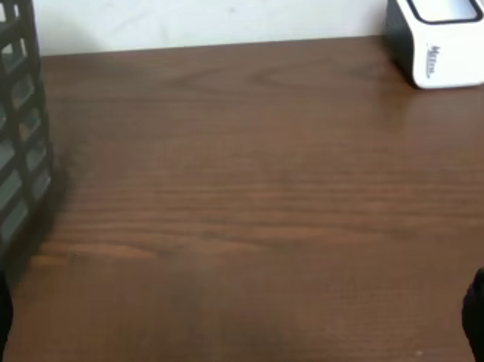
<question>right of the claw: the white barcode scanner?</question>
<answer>Yes.</answer>
